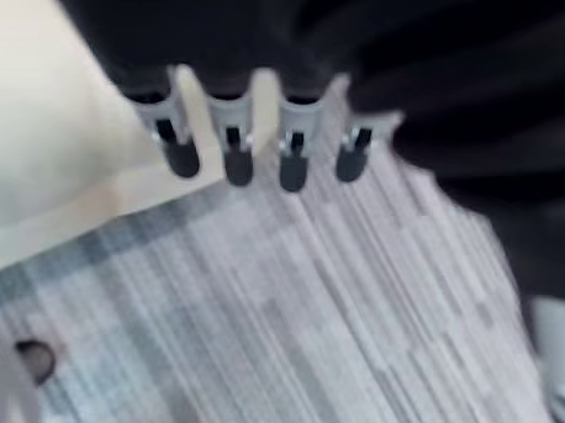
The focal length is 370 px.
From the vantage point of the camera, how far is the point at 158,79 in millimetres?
157

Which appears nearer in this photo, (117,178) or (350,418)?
(117,178)

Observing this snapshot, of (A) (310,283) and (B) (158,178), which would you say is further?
(A) (310,283)

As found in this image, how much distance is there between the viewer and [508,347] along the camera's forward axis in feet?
2.679

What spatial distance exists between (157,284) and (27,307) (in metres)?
0.175

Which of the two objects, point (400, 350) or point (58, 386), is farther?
point (400, 350)

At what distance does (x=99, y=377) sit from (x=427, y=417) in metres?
0.598

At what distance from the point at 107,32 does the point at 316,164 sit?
648mm

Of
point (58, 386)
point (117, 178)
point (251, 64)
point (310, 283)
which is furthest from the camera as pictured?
point (310, 283)

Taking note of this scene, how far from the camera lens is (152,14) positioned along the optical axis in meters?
0.121

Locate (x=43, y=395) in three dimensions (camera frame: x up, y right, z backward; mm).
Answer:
(-254, -330, -497)

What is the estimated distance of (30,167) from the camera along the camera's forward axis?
0.863 ft

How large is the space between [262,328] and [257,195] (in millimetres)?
242

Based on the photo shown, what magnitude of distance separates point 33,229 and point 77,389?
0.980 feet

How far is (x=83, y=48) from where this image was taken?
0.848 ft

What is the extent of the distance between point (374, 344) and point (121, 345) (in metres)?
0.449

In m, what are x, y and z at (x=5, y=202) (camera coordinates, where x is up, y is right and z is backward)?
(0.006, -0.205, -0.280)

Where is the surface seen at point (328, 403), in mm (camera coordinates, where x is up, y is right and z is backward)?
(-341, 82, -630)

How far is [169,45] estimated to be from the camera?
0.134 metres

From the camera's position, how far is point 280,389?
0.609 meters

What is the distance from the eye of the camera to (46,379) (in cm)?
50.3

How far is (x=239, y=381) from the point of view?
590mm

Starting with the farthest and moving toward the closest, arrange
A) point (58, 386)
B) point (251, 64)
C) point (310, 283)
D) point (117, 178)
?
point (310, 283) → point (58, 386) → point (117, 178) → point (251, 64)
